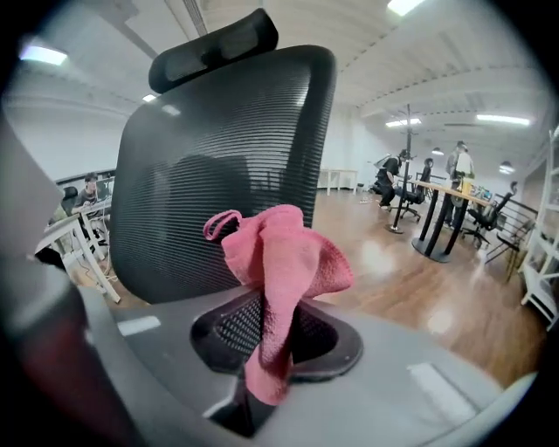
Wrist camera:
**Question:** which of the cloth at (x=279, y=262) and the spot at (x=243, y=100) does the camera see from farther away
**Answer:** spot at (x=243, y=100)

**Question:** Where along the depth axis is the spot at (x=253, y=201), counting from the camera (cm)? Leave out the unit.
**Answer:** 12.6

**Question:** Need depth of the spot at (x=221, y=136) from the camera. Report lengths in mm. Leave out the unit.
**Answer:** 130

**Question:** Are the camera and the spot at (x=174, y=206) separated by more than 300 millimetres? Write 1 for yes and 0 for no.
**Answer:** 0

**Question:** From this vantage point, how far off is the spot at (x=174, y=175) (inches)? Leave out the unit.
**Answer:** 5.5

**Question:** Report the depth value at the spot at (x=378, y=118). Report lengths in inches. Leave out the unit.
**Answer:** 119.9

